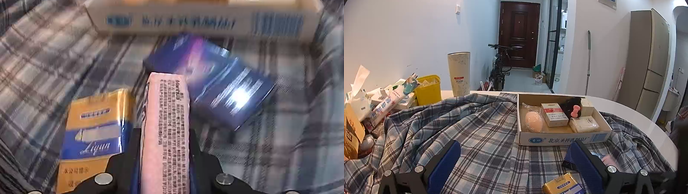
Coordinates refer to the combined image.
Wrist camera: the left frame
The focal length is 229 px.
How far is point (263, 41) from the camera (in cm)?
20.1
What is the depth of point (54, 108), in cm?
19.9
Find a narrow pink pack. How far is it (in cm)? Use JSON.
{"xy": [168, 100], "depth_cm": 11.0}
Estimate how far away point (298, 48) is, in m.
0.186
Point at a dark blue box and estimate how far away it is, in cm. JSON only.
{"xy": [213, 85], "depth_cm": 15.7}
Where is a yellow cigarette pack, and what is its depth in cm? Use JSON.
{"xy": [95, 129], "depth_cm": 15.0}
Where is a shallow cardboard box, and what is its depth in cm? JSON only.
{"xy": [208, 21], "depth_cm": 20.4}
